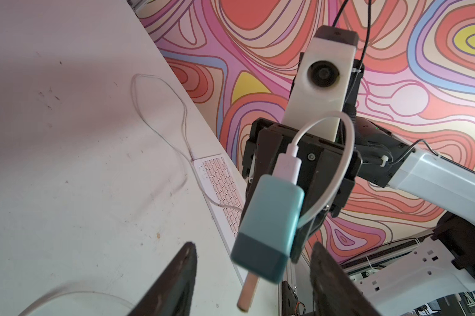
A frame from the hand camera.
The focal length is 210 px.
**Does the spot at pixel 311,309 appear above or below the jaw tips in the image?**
below

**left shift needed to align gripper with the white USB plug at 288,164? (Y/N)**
N

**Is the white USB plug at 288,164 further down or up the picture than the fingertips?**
up

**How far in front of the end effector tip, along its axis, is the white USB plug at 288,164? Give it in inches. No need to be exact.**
2 in

